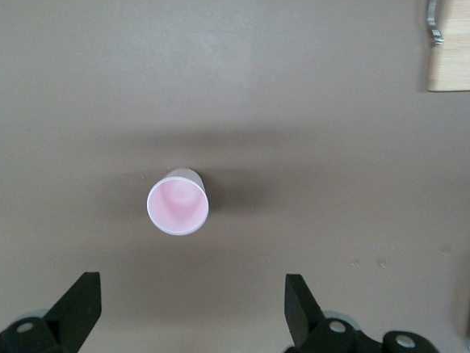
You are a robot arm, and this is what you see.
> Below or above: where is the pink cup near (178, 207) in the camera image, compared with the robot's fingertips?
above
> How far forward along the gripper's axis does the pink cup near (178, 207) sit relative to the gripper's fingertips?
~29.7 centimeters
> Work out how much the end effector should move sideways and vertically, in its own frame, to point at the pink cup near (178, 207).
left 4.3 centimeters, down 3.0 centimeters
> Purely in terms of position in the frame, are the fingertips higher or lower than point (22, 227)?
lower
